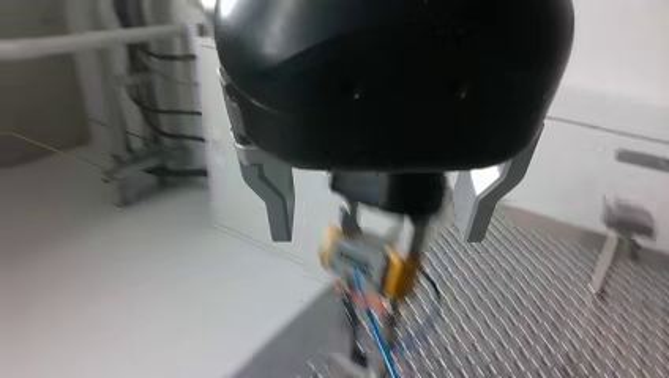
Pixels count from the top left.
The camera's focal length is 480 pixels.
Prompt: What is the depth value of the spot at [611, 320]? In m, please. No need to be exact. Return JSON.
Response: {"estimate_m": 0.5}

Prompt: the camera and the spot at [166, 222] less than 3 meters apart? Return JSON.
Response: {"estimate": true}

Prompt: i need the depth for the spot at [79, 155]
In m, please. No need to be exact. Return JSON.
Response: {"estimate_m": 2.4}

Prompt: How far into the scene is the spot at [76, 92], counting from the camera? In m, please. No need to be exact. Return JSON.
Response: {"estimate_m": 2.4}

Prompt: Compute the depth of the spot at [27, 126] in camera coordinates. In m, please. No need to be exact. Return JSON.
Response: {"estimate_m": 2.2}

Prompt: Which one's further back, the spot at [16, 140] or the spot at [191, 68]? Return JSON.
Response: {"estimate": "spot at [16, 140]"}

